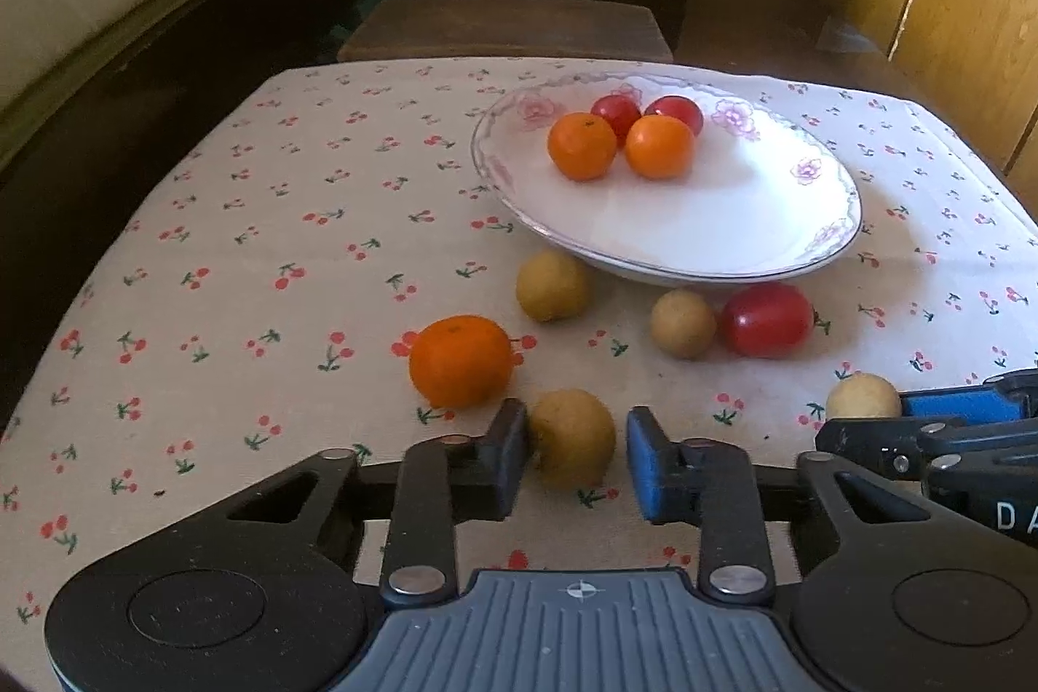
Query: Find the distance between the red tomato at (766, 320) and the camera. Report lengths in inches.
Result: 7.5 inches
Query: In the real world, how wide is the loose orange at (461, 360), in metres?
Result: 0.034 metres
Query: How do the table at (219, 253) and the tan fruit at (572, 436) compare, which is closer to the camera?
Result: the tan fruit
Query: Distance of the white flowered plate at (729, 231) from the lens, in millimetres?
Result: 250 millimetres
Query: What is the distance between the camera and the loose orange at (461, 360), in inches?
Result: 6.3 inches
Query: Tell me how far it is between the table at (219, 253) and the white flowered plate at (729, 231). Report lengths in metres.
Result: 0.238 metres
